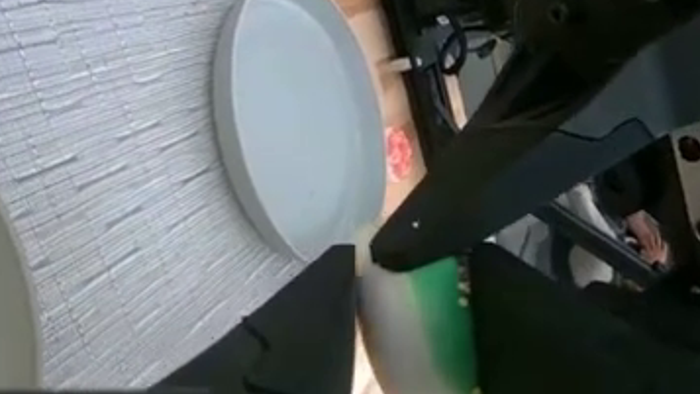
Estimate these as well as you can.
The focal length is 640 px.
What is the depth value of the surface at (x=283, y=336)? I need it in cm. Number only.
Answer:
7.2
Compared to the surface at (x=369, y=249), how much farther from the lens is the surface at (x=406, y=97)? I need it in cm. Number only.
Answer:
52.4
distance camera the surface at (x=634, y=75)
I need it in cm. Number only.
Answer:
11.1
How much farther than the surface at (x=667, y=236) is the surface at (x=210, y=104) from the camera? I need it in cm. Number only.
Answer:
19.5
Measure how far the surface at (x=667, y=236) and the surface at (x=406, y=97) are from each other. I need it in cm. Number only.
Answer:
48.9
